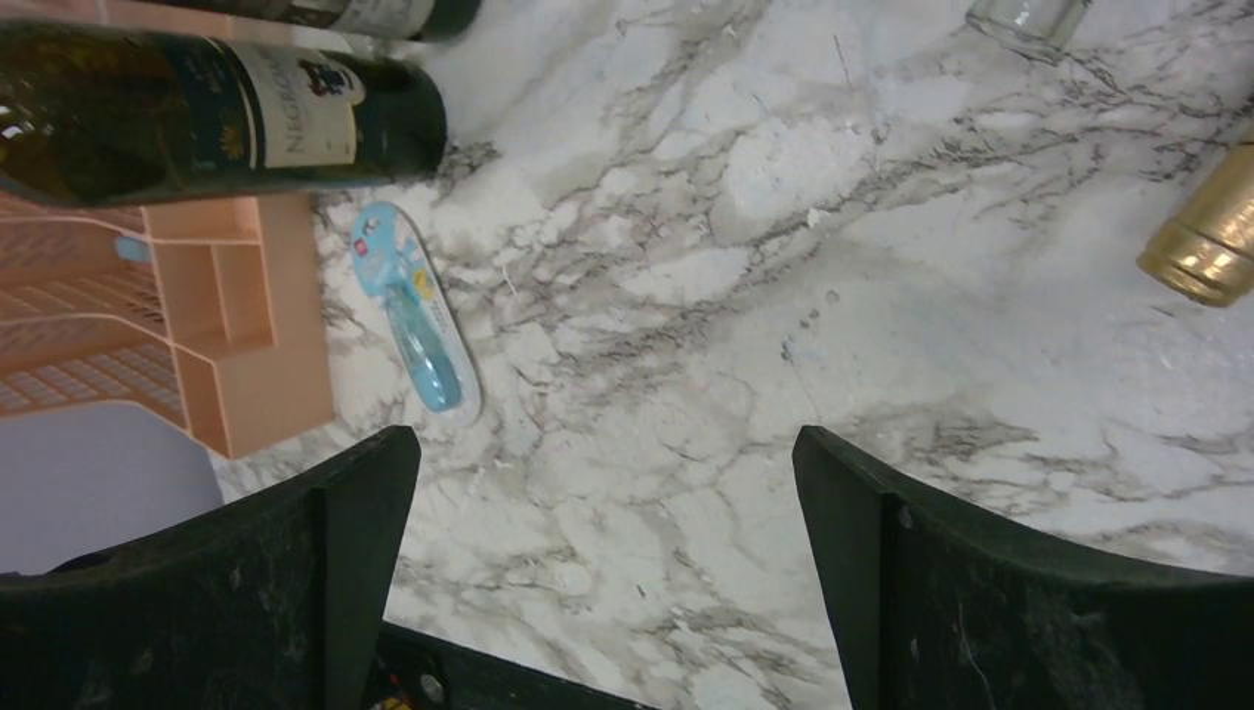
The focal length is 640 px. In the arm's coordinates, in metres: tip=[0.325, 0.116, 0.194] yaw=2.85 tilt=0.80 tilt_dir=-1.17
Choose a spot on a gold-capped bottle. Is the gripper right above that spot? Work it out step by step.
Gold-capped bottle: at (1200, 252)
Where the gripper would land: (837, 306)
Gap right in the image ≈ 0.115 m
Gap up in the image ≈ 0.037 m
Image right, in the arm's axes = (cos(yaw), sin(yaw)) = (cos(2.85), sin(2.85)) = (-0.958, 0.287)
Image up, in the arm's axes = (-sin(yaw), cos(yaw)) = (-0.287, -0.958)
Move = gap right * image right + gap up * image up = 0.115 * (-0.958, 0.287) + 0.037 * (-0.287, -0.958) = (-0.121, -0.002) m
Target = tip + move = (0.325, 0.116) + (-0.121, -0.002) = (0.204, 0.114) m
Distance to move = sqrt((-0.121)^2 + (-0.002)^2) = 0.121 m
Lined up (within 0.02 m)? 0.121 >= 0.02, so no
